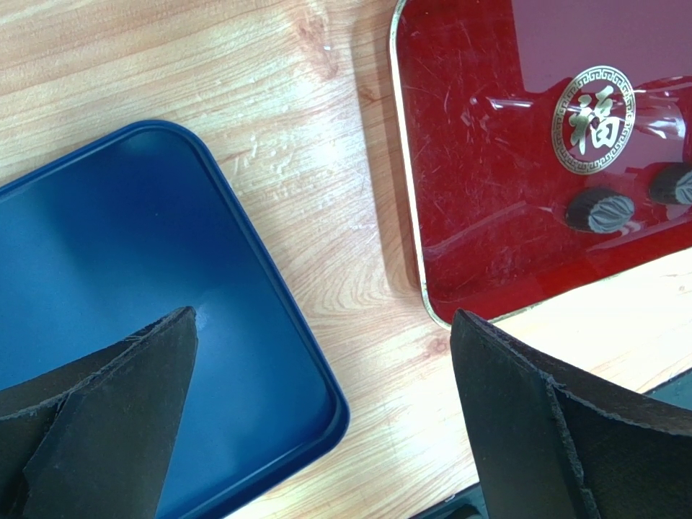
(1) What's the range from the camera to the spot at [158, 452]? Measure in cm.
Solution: about 11.2 cm
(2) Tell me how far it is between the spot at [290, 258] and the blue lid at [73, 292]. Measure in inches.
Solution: about 3.7 in
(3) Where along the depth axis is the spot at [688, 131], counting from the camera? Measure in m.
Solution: about 0.279 m
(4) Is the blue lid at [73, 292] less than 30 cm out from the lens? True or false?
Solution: true
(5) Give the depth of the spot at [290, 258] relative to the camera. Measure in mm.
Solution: about 221 mm
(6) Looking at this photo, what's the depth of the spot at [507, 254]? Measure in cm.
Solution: about 26.2 cm
